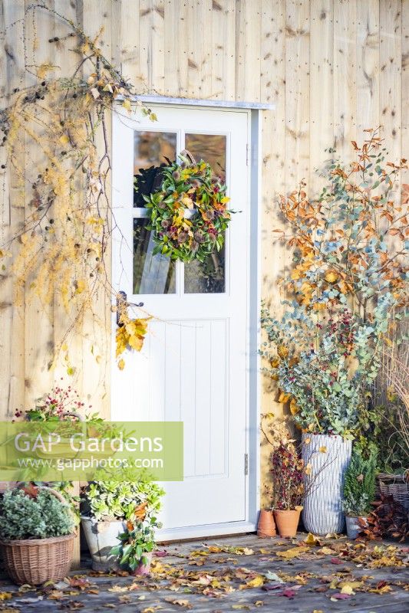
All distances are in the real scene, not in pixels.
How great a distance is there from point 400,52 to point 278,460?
8.79 ft

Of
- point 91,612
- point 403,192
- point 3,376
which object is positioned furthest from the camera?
point 403,192

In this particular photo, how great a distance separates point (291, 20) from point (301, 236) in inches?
49.8

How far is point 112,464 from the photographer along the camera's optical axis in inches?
303

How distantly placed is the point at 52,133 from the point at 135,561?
2.25 metres

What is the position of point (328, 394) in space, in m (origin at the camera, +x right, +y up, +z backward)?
(0.72, -0.51, -8.66)

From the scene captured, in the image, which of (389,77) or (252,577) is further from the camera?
(389,77)

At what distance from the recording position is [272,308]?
8.70 metres

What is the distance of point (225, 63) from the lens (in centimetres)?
835

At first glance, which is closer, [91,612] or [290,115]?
[91,612]

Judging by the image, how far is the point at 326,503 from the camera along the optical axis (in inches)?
335

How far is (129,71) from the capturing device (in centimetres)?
794

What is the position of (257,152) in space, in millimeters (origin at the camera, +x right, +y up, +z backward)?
(305, 887, -8534)

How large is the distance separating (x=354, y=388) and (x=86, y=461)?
1918 millimetres

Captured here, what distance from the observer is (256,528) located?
861 cm

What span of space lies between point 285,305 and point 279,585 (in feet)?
7.19

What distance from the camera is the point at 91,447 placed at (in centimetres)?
764

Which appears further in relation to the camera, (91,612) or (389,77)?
(389,77)

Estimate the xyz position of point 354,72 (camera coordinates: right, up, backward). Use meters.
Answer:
(0.91, 1.42, -8.98)

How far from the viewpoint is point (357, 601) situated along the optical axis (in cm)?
670

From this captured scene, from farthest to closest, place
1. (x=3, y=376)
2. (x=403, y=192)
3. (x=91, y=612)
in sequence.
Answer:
(x=403, y=192) → (x=3, y=376) → (x=91, y=612)

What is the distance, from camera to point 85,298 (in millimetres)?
7843

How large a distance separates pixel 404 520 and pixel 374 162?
2233mm
